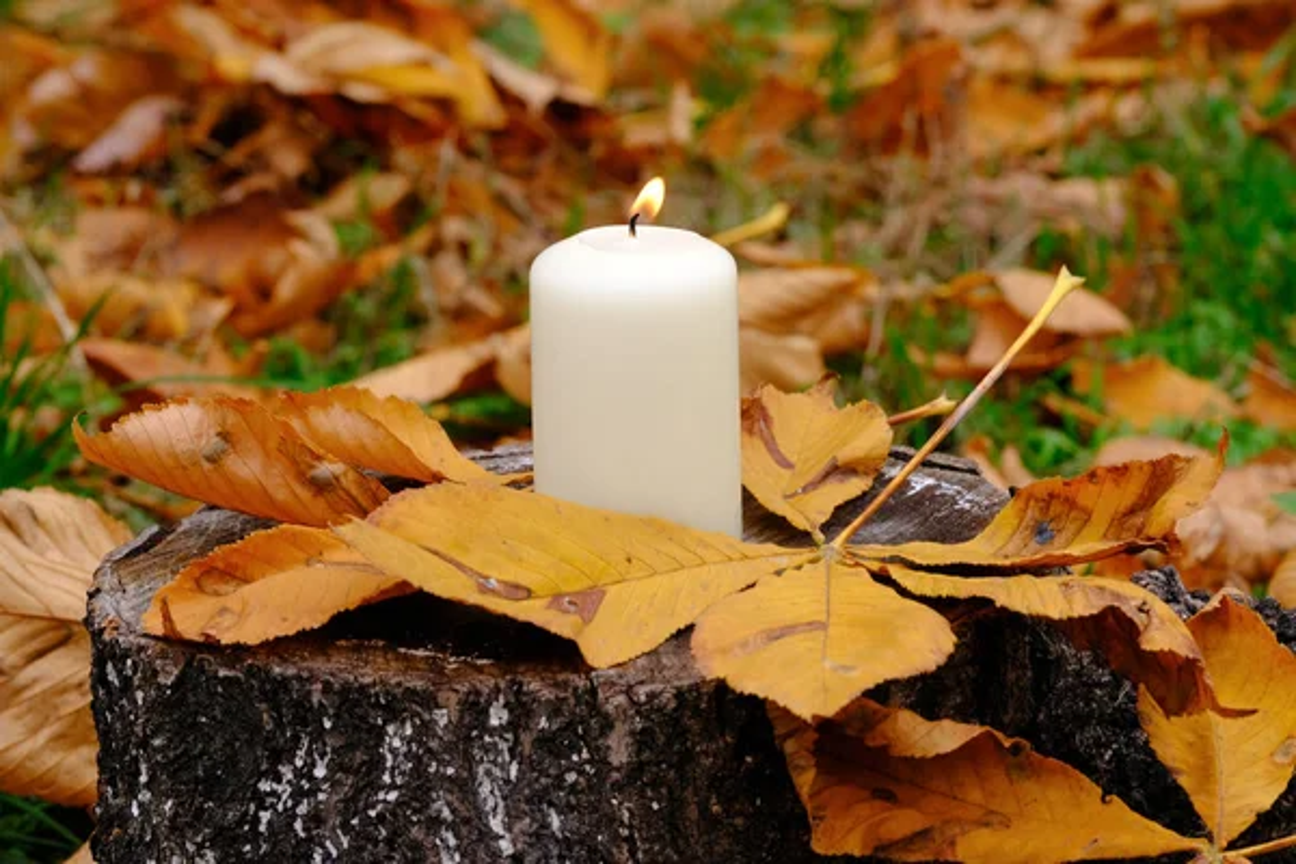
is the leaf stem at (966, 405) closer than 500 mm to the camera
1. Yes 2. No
2.
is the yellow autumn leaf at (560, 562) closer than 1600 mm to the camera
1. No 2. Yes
2.
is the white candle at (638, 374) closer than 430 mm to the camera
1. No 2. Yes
1.
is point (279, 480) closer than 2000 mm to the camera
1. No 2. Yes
2.
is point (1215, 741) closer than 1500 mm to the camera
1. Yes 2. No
1.
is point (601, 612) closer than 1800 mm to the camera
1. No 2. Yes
2.
